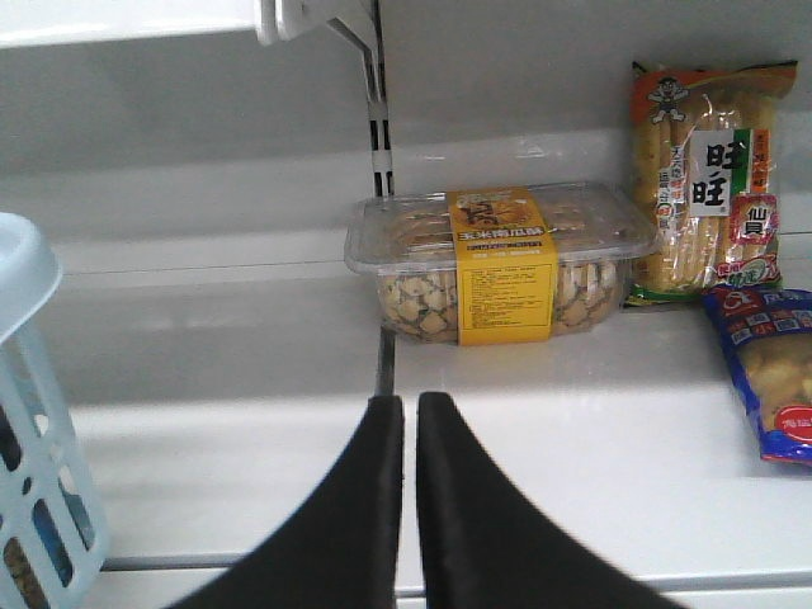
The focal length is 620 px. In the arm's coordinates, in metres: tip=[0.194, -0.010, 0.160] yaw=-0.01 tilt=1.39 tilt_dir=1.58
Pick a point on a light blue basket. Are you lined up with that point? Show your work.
Light blue basket: at (55, 539)
Where the gripper would land if it went straight down: (406, 440)
Error right in the picture ≈ -0.165 m
Error up in the picture ≈ 0.090 m (as if seen from straight overhead; perspective puts the point's pixel below the landing spot)
Picture right, in the arm's axes = (cos(yaw), sin(yaw)) = (cos(-0.01), sin(-0.01)) = (1.000, -0.010)
Picture up, in the arm's axes = (-sin(yaw), cos(yaw)) = (0.010, 1.000)
Move = error right × picture right + error up × picture up = -0.165 × (1.000, -0.010) + 0.090 × (0.010, 1.000) = (-0.164, 0.092) m
New position = tip + move = (0.194, -0.010) + (-0.164, 0.092) = (0.030, 0.082) m
Distance to move = √((-0.164)² + 0.092²) = 0.188 m
Lined up (within 0.02 m)? 0.188 ≥ 0.02, so no
